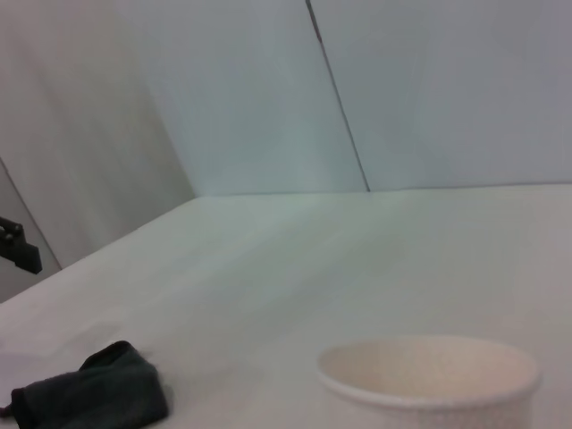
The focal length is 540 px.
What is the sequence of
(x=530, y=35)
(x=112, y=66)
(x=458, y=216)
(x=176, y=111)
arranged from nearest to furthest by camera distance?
1. (x=530, y=35)
2. (x=458, y=216)
3. (x=176, y=111)
4. (x=112, y=66)

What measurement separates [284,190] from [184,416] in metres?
0.439

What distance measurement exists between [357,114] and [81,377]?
36.9 centimetres

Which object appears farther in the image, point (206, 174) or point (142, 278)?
point (206, 174)

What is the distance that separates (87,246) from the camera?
6.012ft

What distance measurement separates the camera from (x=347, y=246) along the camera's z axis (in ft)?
1.703

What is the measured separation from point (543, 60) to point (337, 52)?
0.676 ft

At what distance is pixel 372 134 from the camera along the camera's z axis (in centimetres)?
58.2

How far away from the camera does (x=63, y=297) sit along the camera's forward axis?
66.1cm

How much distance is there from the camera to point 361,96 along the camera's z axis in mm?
565

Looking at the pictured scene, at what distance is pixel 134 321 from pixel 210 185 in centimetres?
39.4

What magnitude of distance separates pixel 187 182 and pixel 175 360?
1.804ft

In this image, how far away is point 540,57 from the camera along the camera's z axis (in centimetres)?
42.5

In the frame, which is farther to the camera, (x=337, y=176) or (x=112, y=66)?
(x=112, y=66)

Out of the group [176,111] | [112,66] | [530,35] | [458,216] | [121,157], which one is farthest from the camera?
[121,157]

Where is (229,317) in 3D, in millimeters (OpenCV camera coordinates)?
(-53, 86, 460)

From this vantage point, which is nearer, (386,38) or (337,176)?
(386,38)

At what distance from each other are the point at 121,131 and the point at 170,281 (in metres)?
0.829

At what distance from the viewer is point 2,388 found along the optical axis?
0.478 meters

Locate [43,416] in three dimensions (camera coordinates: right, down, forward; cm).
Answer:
(-17.1, 13.8, 37.7)

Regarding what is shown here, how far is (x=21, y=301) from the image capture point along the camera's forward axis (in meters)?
0.701

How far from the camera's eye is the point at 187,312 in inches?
19.66

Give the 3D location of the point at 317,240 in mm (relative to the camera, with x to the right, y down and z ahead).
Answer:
(27, 25, 557)
